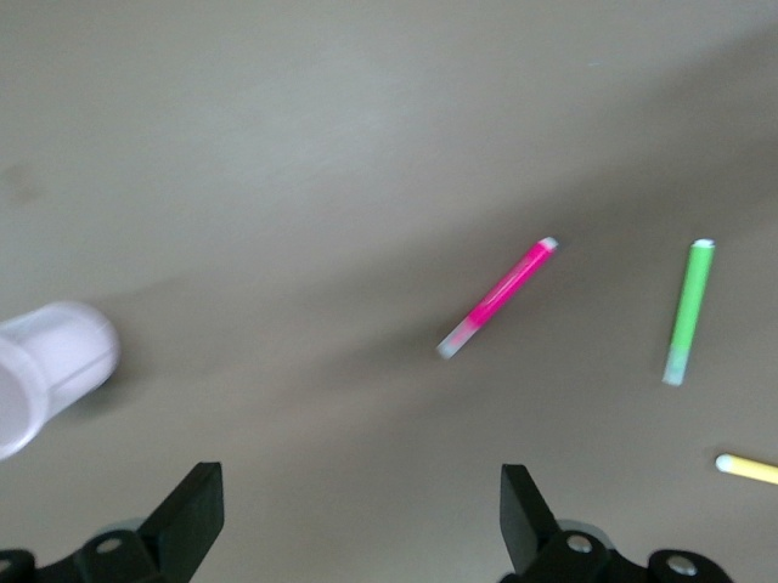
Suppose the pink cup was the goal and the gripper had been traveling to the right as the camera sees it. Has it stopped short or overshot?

overshot

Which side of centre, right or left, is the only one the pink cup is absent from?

right

